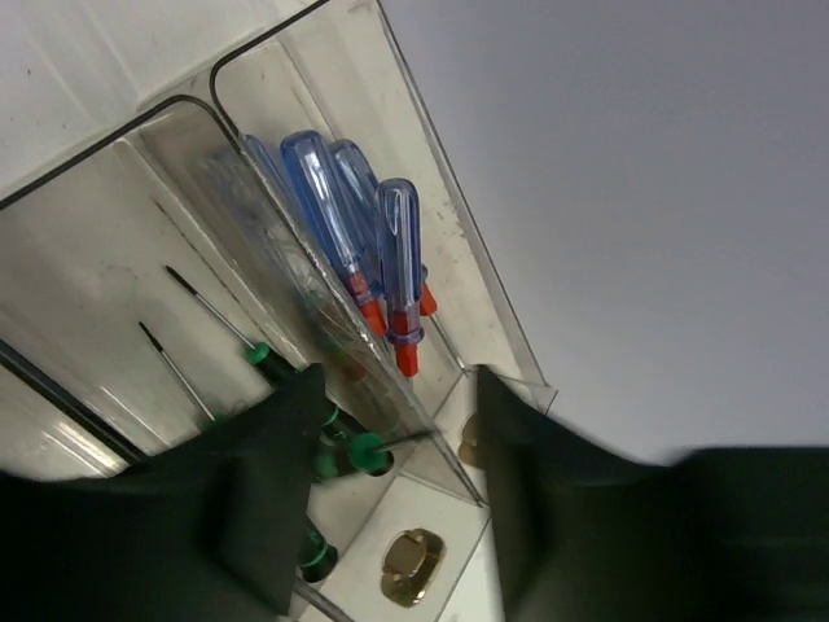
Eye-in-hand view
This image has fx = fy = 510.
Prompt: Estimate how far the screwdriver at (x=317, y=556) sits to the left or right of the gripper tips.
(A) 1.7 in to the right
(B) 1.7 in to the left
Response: B

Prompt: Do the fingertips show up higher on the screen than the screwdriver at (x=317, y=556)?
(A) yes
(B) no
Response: A

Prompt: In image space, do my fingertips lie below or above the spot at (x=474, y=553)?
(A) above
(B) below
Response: A

